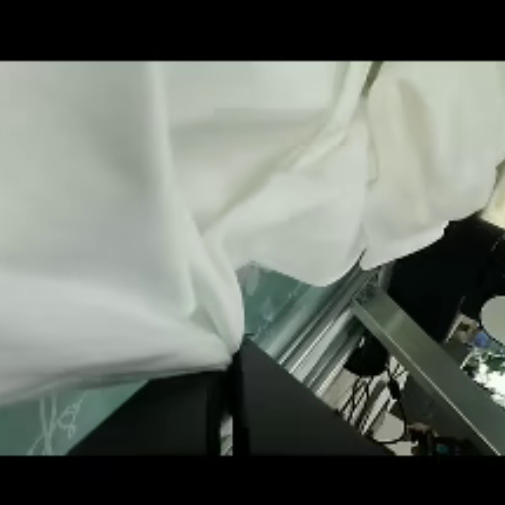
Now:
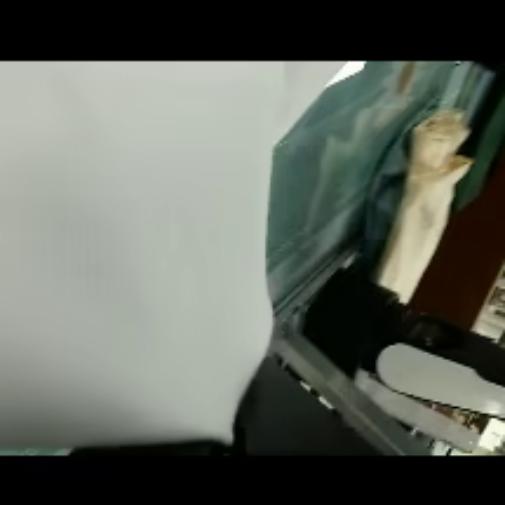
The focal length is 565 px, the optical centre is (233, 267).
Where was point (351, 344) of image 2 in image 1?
[430, 294]
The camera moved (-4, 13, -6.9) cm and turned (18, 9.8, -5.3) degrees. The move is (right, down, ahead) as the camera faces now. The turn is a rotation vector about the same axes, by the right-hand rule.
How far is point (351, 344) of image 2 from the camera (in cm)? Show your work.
Match in image 1: (430, 294)
Lens distortion: small
Corrected for the turn = (430, 294) rotated by (-18, -9.8, 5.3) degrees = (324, 490)
Disparity in y = 490 - 344 = 146 px
Pixels from centre = 490 - 267 = 223 px
Depth = (focal length * move down - pixels from centre * move ahead) / disparity = (565 * 13 - 223 * (-6.9)) / 146 = (7345 - (-1538.7)) / 146 = 8883.7 / 146 = 60.8 cm
